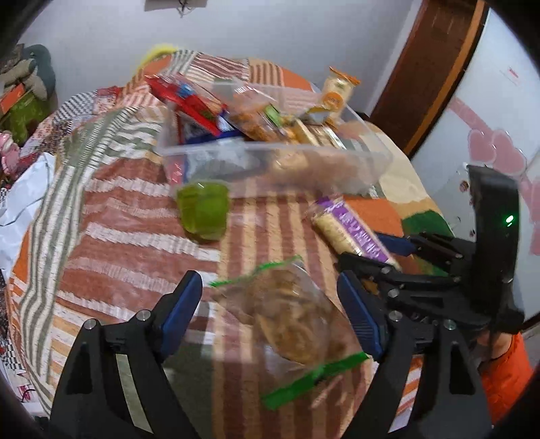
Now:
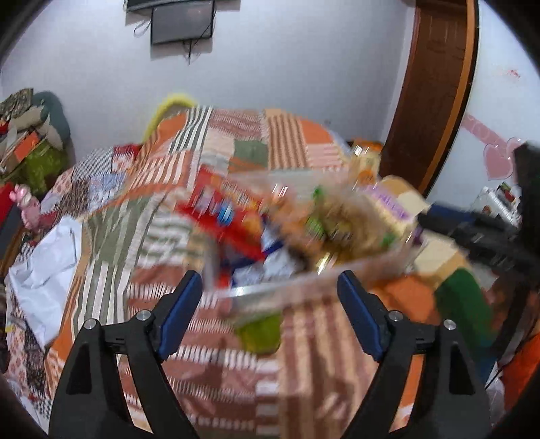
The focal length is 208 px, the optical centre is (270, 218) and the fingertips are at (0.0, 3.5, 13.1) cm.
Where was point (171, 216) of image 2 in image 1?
[141, 123]
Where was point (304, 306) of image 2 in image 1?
[257, 201]
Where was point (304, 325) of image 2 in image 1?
[255, 217]
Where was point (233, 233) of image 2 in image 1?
[191, 106]
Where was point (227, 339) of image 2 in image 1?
[171, 225]
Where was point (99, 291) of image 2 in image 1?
[61, 193]
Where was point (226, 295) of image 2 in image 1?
[175, 151]
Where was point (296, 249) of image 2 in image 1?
[253, 135]
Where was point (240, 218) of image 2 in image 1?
[200, 97]
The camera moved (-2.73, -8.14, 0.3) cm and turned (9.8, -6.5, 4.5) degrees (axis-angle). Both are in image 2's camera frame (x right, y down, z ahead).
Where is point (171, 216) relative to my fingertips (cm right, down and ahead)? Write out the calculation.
Match in image 1: (141, 123)
Lens distortion: too large to triangulate
Depth by eye: about 29.0 cm
Right of the camera: about -14.9 cm
Down from the camera: about -0.2 cm
From the fingertips = (right, down, depth) - fingertips = (-14.9, -0.2, 29.0) - (0.0, 3.5, 13.1) = (-14.9, -3.7, 15.9) cm
Between the fingers? no
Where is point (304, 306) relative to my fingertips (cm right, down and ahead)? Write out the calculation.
Match in image 1: (257, 201)
Lens distortion: too large to triangulate
Depth by eye: about 21.9 cm
Right of the camera: about 3.9 cm
Down from the camera: about 10.0 cm
From the fingertips = (right, down, depth) - fingertips = (3.9, 10.0, 21.9) - (0.0, 3.5, 13.1) = (3.9, 6.5, 8.8) cm
Between the fingers? no
